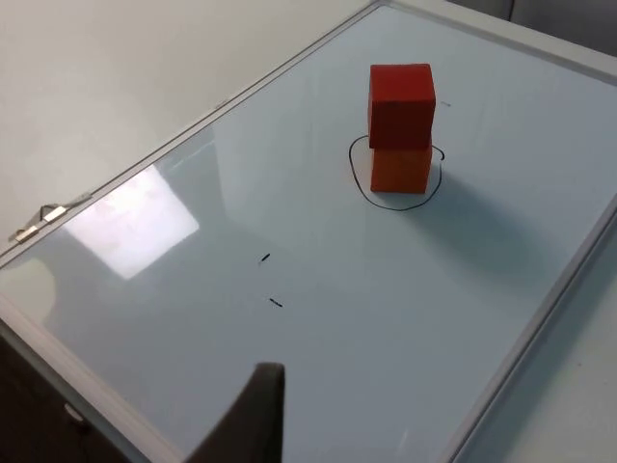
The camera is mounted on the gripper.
**Question:** Is the width of the orange cube at x=401, y=171 smaller than 20 mm? (Y/N)
**Answer:** N

**Question:** In terms of width, is the red cube at x=401, y=91 smaller than 100 mm? (Y/N)
**Answer:** Y

**Question:** When the red cube at x=401, y=91 is moved to the orange cube at x=401, y=171, is the motion up or down in the image?
**Answer:** down

